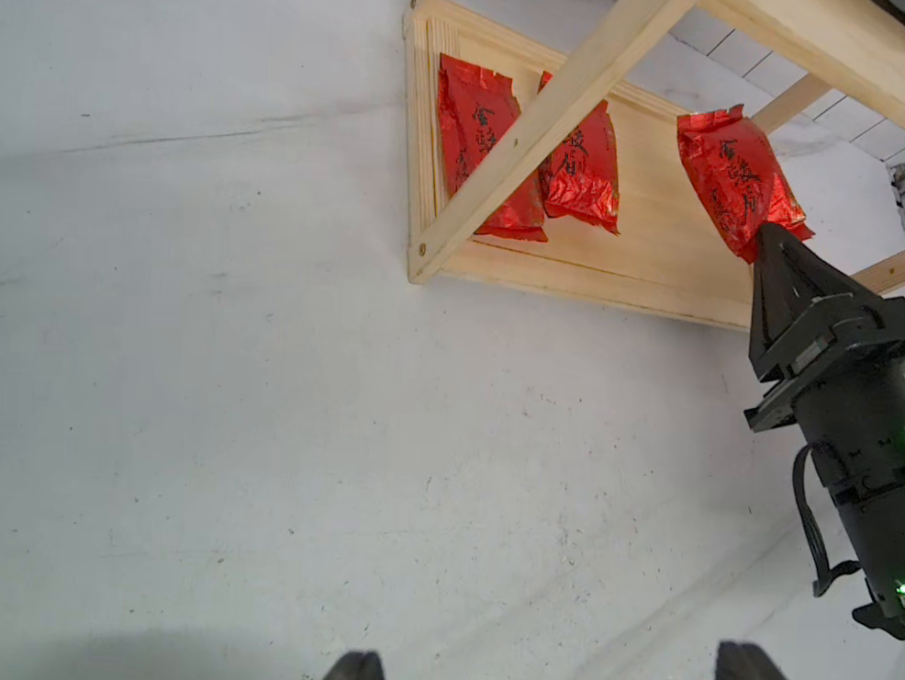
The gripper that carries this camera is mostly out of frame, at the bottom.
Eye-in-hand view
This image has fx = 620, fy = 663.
Measured from the fingertips, the red pouch at (733, 171) is thirty-one centimetres away.
